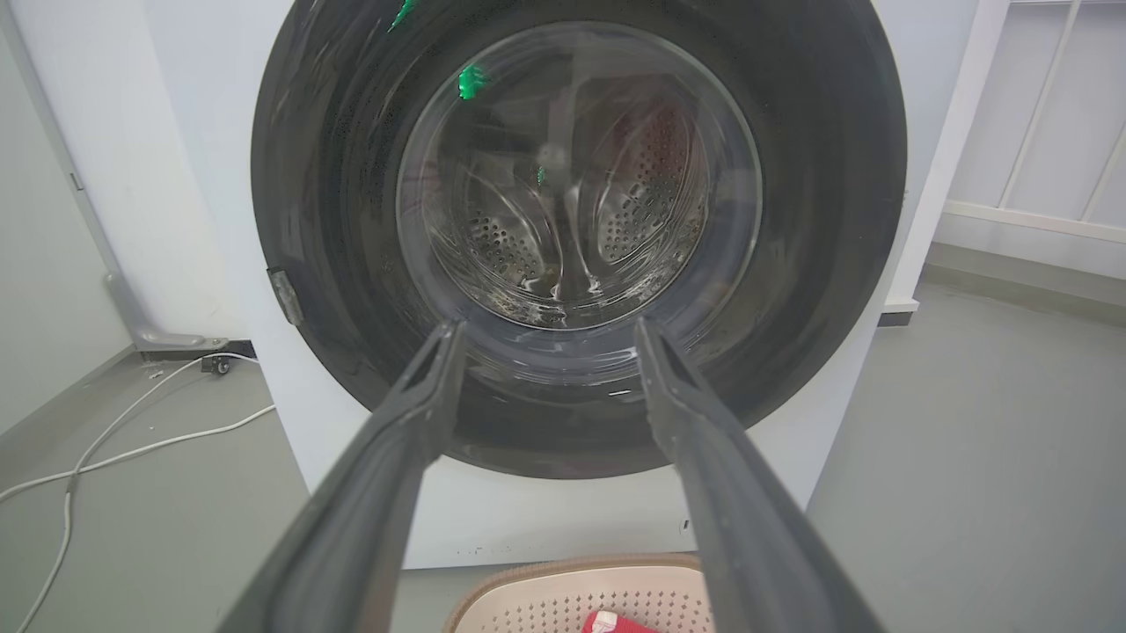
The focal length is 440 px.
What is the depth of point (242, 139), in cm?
32.0
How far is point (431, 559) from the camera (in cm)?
55.7
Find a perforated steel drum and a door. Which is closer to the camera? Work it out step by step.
Perforated steel drum: pixel (651, 203), depth ≈ 41.4 cm
Door: pixel (819, 221), depth ≈ 34.0 cm
Depths: 34.0 < 41.4
Closer: door
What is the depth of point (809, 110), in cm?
30.4
